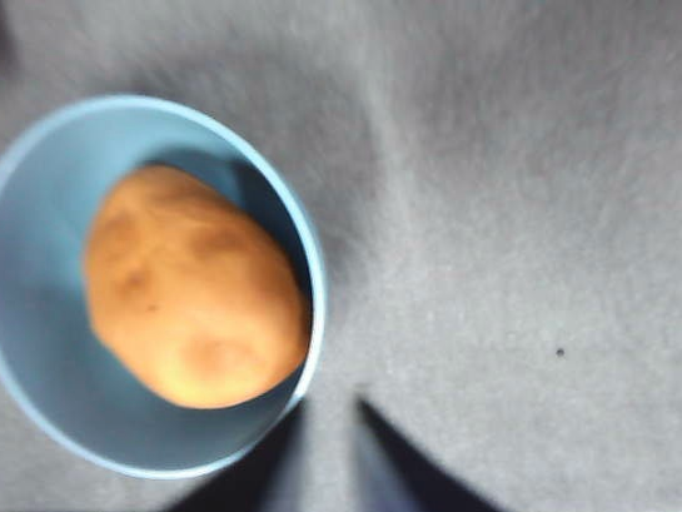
Which way should the camera pan to bring the orange-brown potato to the centre of the view, right or left? Left
Suppose a sheet of paper hides the photo's right half. Would most of the orange-brown potato be hidden? No
